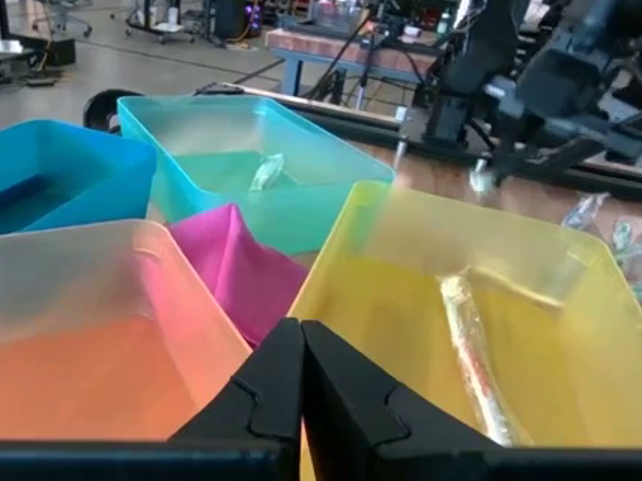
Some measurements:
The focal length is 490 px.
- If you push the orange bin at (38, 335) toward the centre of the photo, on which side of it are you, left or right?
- left
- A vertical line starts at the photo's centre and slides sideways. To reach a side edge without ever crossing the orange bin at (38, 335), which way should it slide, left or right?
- right
